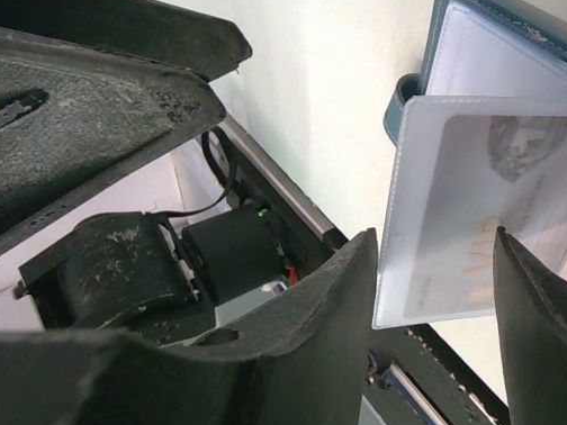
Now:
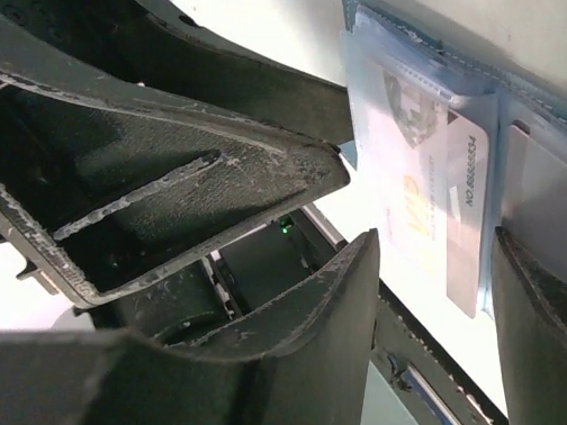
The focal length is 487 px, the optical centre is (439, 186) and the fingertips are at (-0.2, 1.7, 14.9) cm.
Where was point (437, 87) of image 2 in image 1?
out of view
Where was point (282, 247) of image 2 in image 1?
[259, 233]
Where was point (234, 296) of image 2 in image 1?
[201, 278]
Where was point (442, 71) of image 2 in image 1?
out of view
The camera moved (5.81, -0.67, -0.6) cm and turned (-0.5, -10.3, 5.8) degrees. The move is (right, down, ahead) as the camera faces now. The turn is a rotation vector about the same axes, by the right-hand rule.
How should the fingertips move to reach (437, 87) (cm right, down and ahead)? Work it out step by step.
Same point in image 1: out of view, so can't triangulate
Depth: about 13.3 cm
Right of the camera = (x - centre x) * depth / focal length = (437 - 439) * 13.3 / 487 = -0.1 cm
Down from the camera = (y - centre y) * depth / focal length = (87 - 186) * 13.3 / 487 = -2.7 cm
From the fingertips = (right, down, depth) - fingertips = (-0.1, -2.7, 13.3) - (-0.2, 1.7, 14.9) = (0.1, -4.4, -1.6) cm
Is that point where the fingertips would close? no
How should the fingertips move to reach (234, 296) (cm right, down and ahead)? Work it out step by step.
Same point in image 1: (201, 278)
Lens distortion: small
With the camera's turn undone = (201, 278) rotated by (0.5, 10.3, -5.8) degrees = (311, 286)
Parallax in x = 311 - 234 = 77 px
Pixels from centre = 311 - 439 = -128 px
Depth = (focal length * move right - pixels from centre * move ahead) / parallax = (487 * 5.81 - (-128) * (-0.6)) / 77 = (2829.47 - 76.8) / 77 = 2752.67 / 77 = 35.7 cm
Right of the camera = (x - centre x) * depth / focal length = (234 - 439) * 35.7 / 487 = -15.0 cm
Down from the camera = (y - centre y) * depth / focal length = (296 - 186) * 35.7 / 487 = 8.1 cm
From the fingertips = (right, down, depth) - fingertips = (-15.0, 8.1, 35.7) - (-0.2, 1.7, 14.9) = (-14.8, 6.4, 20.8) cm
Is that point where the fingertips would close? no
